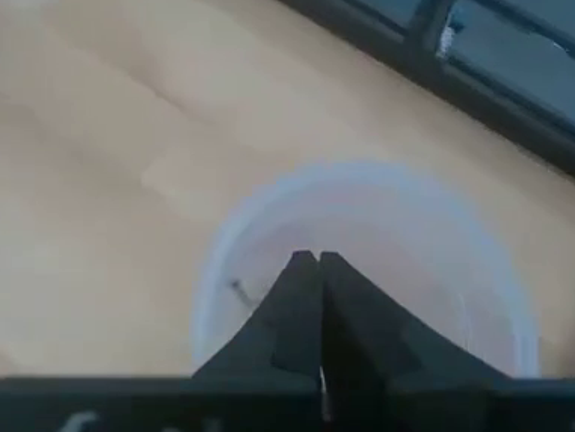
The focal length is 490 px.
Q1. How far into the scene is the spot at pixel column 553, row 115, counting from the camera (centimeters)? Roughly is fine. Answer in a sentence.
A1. The depth of the spot at pixel column 553, row 115 is 27 centimeters.

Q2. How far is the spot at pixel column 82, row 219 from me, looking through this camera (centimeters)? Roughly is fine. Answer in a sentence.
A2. The camera is separated from the spot at pixel column 82, row 219 by 22 centimeters.

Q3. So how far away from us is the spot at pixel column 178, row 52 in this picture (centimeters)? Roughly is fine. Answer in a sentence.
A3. The camera is separated from the spot at pixel column 178, row 52 by 26 centimeters.

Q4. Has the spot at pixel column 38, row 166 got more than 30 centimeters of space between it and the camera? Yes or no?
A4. No

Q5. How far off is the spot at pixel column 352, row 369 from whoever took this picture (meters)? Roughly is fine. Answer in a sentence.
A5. Measured from the camera, the spot at pixel column 352, row 369 is 0.07 meters away.

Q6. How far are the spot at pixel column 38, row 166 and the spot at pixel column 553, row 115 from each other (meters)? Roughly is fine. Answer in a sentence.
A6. The segment joining the spot at pixel column 38, row 166 and the spot at pixel column 553, row 115 has a length of 0.27 meters.

